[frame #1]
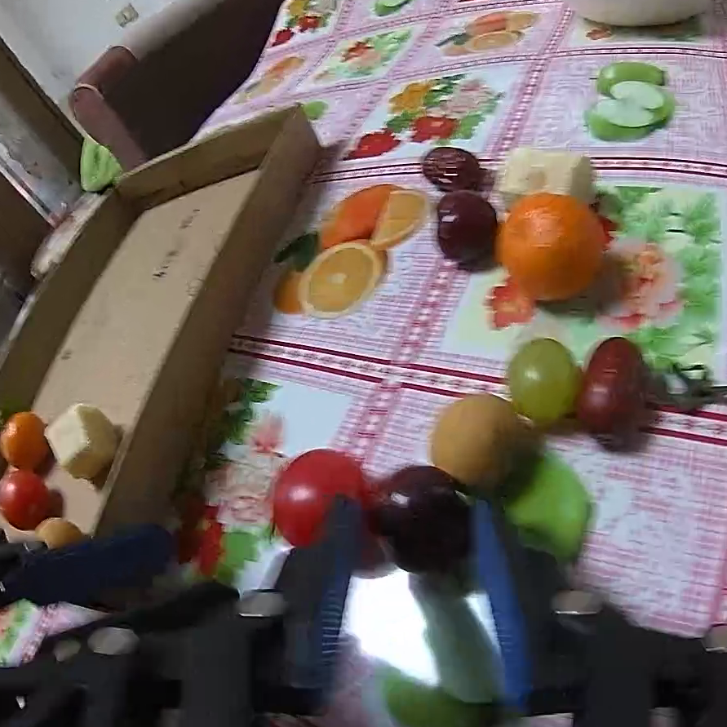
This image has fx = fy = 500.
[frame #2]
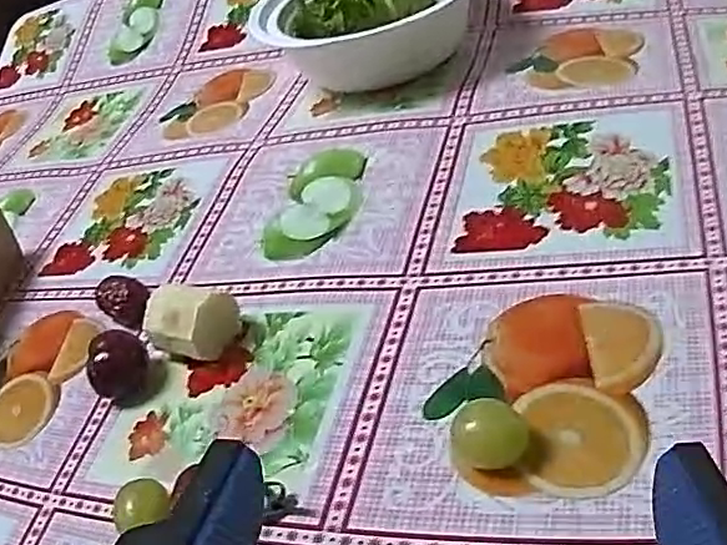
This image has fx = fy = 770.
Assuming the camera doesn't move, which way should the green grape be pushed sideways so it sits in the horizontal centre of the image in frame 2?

left

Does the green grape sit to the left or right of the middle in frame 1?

right

